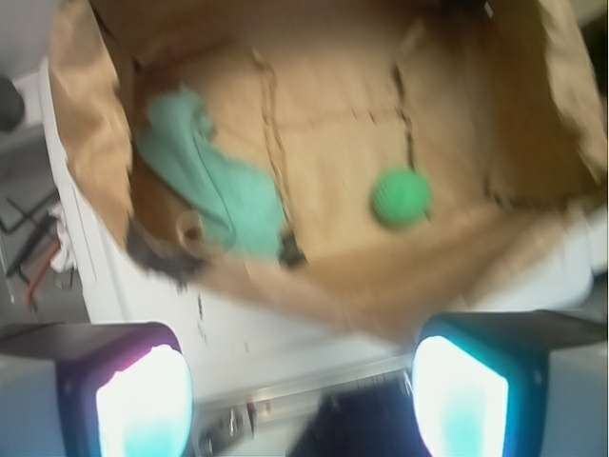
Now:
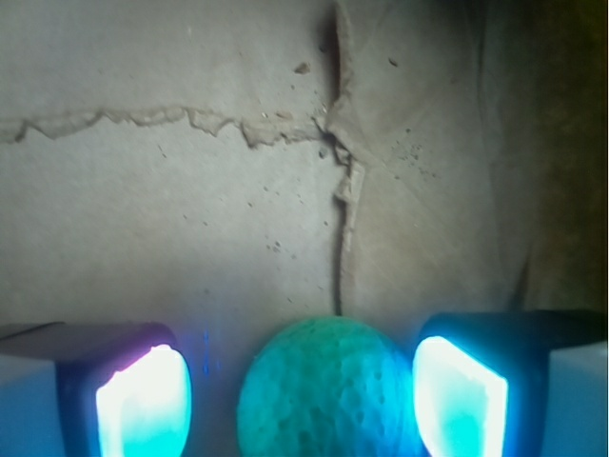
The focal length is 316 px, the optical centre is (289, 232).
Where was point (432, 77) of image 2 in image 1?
[444, 85]
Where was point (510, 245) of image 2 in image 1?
[486, 149]
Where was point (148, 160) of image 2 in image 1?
[344, 133]
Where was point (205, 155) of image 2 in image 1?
[361, 129]
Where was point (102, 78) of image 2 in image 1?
[327, 109]
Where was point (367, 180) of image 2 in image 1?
[419, 129]
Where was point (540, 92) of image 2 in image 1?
[495, 81]
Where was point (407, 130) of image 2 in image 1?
[434, 108]
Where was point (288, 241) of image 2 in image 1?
[391, 154]
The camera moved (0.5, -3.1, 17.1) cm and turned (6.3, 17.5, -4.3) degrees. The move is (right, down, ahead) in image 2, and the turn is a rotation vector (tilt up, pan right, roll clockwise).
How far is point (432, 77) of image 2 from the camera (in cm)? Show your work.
Match in image 1: (444, 85)
Lens distortion: too large to triangulate
Depth ~ 8.9 cm
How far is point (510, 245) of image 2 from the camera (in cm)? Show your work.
Match in image 1: (486, 149)
Lens distortion: too large to triangulate
Depth ~ 9.6 cm
